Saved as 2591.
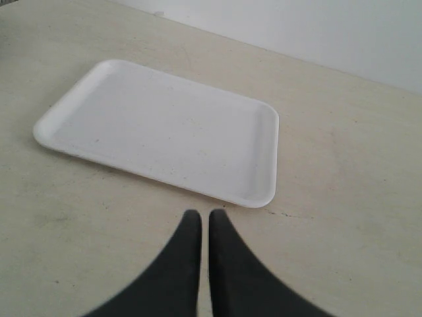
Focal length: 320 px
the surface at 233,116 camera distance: 44.1 cm
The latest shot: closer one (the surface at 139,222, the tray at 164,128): the surface at 139,222
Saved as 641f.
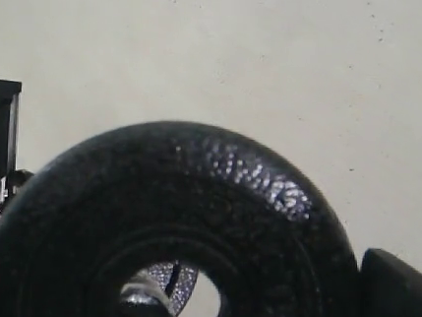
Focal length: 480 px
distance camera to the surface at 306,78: 31.9 cm
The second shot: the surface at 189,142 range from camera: 10.0 cm
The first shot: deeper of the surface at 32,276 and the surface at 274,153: the surface at 274,153
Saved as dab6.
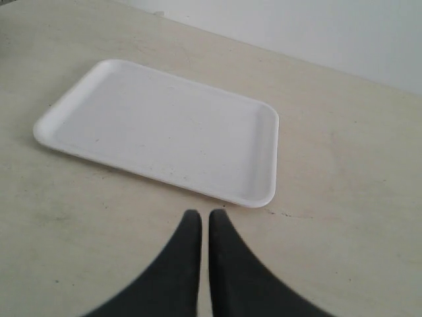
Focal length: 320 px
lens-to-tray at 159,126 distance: 39.4 cm
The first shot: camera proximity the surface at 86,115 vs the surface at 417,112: the surface at 86,115
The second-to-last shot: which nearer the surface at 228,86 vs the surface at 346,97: the surface at 346,97
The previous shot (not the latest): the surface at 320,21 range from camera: 31.6 cm
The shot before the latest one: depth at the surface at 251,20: 35.8 cm
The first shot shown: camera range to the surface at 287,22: 59.0 cm
